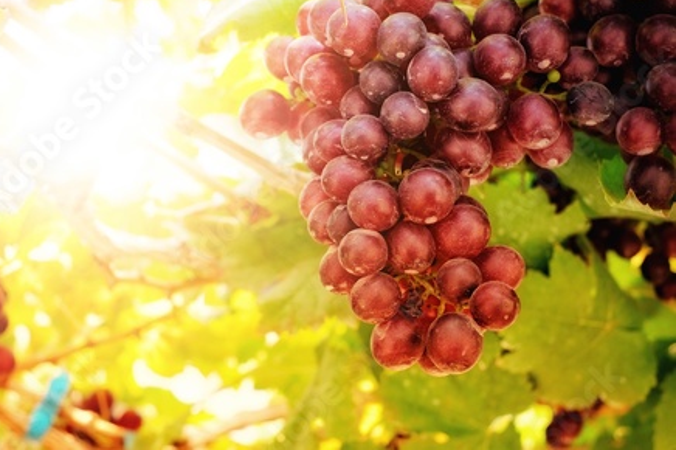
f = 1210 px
nearer the camera, the grape leaf at (580, 335) or the single grape at (453, 343): The single grape.
the single grape at (453, 343) real width: 0.8 in.
camera-to-grape bunch at (411, 155) distance: 18.1 in.
